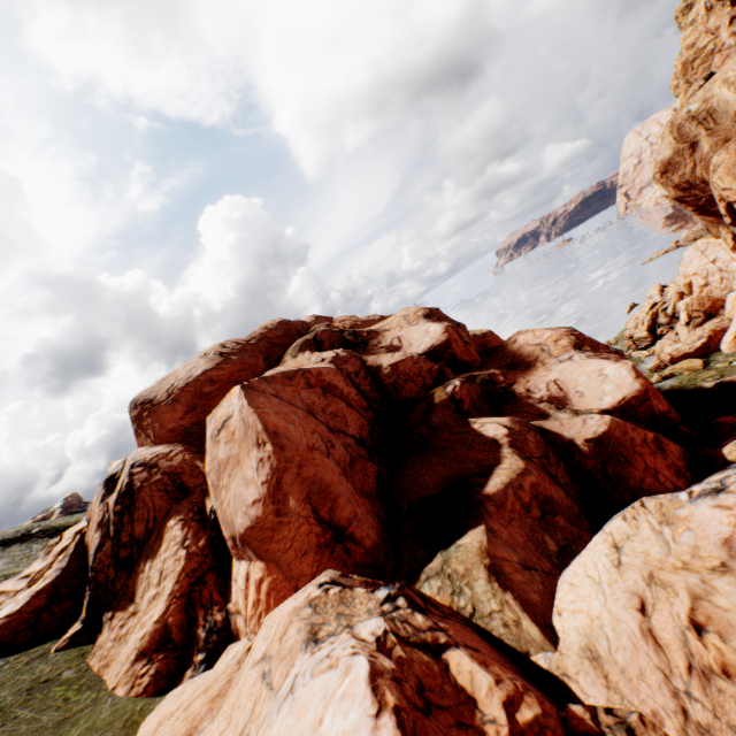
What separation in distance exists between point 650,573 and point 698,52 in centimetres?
8343

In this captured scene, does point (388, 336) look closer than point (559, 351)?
No

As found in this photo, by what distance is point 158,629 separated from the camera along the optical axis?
70.9 feet

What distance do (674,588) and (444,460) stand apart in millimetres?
13905

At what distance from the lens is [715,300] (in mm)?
43781

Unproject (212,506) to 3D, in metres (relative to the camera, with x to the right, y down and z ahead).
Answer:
(-10.66, 9.48, 25.17)

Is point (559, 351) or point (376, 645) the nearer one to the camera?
point (376, 645)

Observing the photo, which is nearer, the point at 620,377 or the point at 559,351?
the point at 620,377

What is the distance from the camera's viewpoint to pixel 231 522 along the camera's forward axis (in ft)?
67.6

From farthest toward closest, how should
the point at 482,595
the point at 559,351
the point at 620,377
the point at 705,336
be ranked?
the point at 705,336, the point at 559,351, the point at 620,377, the point at 482,595

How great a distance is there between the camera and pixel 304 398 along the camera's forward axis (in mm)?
25391

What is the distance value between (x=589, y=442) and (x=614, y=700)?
16.1 metres

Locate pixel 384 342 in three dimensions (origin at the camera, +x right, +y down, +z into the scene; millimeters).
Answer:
(1770, -2747, 39062)

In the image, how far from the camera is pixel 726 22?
19.5m

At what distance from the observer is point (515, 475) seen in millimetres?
18641

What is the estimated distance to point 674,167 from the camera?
3353cm

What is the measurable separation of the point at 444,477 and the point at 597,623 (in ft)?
36.6

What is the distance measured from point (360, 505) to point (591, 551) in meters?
10.8

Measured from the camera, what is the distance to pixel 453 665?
8.63 m

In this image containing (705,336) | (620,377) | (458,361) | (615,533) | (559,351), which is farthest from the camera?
(705,336)

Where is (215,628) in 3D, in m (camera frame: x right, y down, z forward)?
(-8.64, 14.76, 20.86)

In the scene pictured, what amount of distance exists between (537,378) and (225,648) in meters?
28.6

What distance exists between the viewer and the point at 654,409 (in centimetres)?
2681
